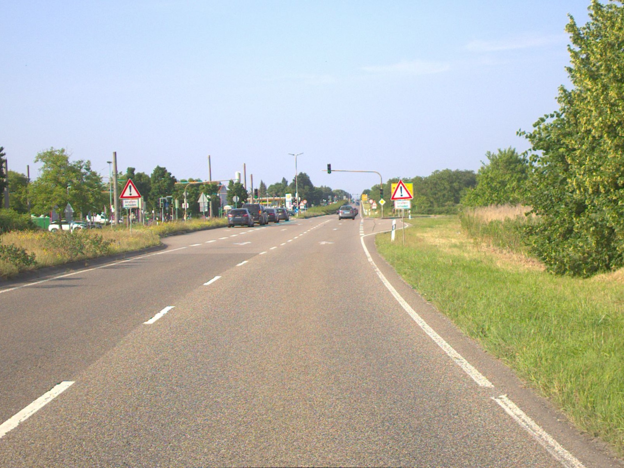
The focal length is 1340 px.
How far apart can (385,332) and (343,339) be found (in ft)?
3.41

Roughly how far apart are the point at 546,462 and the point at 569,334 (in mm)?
5455

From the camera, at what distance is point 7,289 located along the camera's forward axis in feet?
77.9

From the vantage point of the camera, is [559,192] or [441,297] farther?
[559,192]

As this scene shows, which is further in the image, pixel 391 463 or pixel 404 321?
pixel 404 321

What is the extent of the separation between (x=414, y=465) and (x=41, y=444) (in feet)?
7.82

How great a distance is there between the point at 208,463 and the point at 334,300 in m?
13.2

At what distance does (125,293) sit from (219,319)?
5.63m

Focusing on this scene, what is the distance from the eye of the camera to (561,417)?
9822mm

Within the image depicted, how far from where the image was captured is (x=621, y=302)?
733 inches

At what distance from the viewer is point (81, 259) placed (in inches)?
1344

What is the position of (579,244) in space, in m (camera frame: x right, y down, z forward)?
(5.33, 0.21, 26.64)

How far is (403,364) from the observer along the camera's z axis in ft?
41.9

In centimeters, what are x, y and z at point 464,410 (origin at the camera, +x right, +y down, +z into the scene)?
(115, 133, 1008)

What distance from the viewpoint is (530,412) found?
32.8 ft

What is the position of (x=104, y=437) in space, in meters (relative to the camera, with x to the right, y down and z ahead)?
(-1.36, 1.32, 8.74)

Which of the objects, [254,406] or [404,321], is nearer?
[254,406]

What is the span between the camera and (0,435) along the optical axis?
874 centimetres

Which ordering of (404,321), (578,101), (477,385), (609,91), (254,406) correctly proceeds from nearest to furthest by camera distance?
(254,406)
(477,385)
(404,321)
(609,91)
(578,101)

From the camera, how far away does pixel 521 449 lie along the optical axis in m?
8.50

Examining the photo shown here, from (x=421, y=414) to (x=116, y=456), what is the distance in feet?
8.40

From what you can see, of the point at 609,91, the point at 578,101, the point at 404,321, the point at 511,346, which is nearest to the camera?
the point at 511,346

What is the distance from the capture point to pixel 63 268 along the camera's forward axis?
31.2 metres
